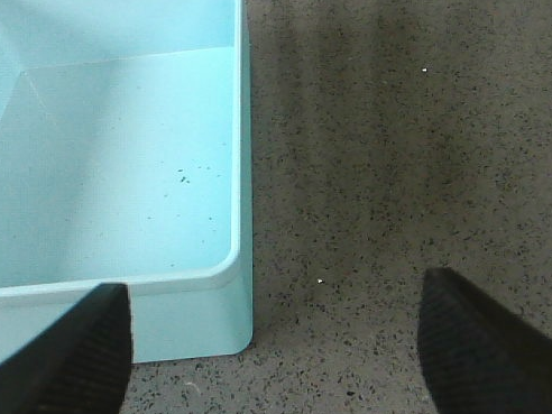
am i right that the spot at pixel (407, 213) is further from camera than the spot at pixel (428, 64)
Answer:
No.
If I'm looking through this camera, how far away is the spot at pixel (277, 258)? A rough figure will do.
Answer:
Roughly 362 millimetres.
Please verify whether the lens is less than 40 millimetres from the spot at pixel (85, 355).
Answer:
No.
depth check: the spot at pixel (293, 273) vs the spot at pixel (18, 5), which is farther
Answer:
The spot at pixel (18, 5) is further away.
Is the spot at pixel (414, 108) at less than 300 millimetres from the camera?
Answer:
No.
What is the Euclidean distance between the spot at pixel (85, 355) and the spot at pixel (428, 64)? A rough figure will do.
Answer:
About 428 millimetres apart.
